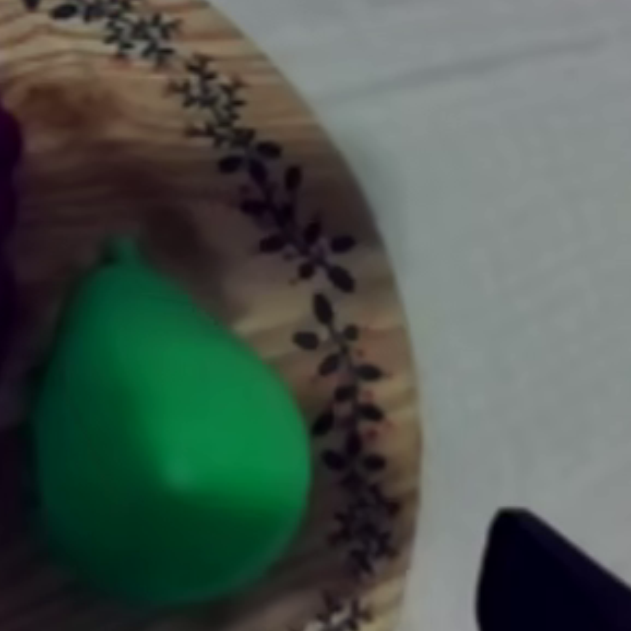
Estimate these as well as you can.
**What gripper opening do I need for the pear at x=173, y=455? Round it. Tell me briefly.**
Maybe 6 cm.

